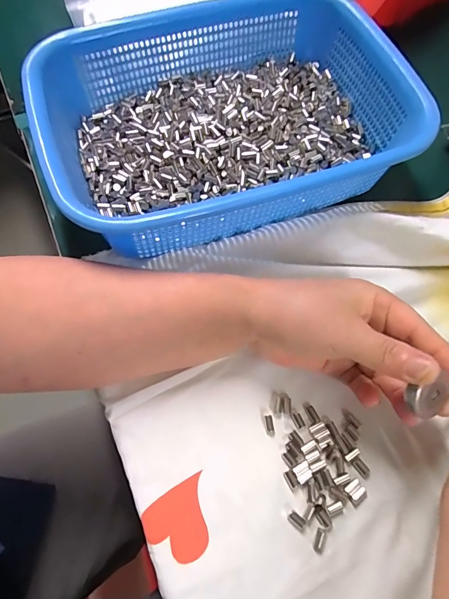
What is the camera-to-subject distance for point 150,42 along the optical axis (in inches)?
12.84

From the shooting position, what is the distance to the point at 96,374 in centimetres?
24.2

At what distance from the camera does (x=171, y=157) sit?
0.319 m

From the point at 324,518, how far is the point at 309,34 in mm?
405

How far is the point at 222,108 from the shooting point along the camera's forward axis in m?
0.335

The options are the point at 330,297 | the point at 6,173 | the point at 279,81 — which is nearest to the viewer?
the point at 330,297

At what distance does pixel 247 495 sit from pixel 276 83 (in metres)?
0.350

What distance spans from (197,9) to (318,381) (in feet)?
1.069

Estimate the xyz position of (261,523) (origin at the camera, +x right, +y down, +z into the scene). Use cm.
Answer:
(2.3, 14.1, 23.8)

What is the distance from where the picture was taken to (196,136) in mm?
321

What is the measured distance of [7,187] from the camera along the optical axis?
127.6 cm

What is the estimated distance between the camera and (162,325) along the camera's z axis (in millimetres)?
231

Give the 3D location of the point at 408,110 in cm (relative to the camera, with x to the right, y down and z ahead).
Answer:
(14.5, -14.9, 29.7)

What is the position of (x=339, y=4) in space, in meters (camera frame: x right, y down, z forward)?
(0.099, -0.254, 0.324)

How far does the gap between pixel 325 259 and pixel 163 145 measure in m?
0.170

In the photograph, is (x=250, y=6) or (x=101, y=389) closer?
(x=101, y=389)

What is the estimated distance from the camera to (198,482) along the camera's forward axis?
24.6 centimetres

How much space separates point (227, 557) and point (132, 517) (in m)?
0.228

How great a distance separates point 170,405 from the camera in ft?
0.859

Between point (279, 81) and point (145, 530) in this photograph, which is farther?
point (279, 81)

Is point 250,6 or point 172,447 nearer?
point 172,447

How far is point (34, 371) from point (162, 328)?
0.273 feet

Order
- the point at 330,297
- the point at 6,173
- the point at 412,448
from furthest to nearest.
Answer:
the point at 6,173 > the point at 412,448 > the point at 330,297
